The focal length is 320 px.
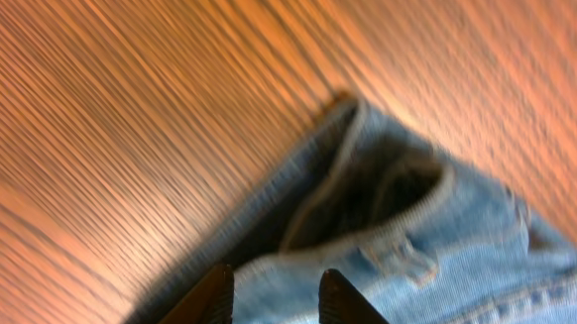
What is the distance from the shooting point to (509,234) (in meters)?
0.150

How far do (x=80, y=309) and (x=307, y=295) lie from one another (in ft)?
0.398

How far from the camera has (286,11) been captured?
13.3cm

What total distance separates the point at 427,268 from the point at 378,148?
6.3 cm

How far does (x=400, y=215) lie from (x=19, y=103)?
0.179 meters

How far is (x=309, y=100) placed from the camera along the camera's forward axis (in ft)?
0.461

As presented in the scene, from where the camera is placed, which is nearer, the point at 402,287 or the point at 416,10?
the point at 416,10

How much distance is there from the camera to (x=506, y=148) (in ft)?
0.476

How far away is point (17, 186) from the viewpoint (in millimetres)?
150

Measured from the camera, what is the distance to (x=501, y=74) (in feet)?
0.453

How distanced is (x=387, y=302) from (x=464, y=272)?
39mm

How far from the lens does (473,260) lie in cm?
15.3

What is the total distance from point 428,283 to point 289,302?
6.8 centimetres

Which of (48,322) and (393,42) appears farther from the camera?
(48,322)

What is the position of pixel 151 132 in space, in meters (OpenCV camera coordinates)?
(-0.062, -0.013, 0.144)

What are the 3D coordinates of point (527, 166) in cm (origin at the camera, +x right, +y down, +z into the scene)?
(10.8, 0.2, 14.7)

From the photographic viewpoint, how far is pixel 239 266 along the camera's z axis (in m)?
0.156

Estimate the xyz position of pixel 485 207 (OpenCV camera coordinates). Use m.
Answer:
(0.089, 0.021, 0.147)

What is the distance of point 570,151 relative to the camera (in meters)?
0.145

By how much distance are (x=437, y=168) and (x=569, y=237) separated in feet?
0.248

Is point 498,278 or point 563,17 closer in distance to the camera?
point 563,17
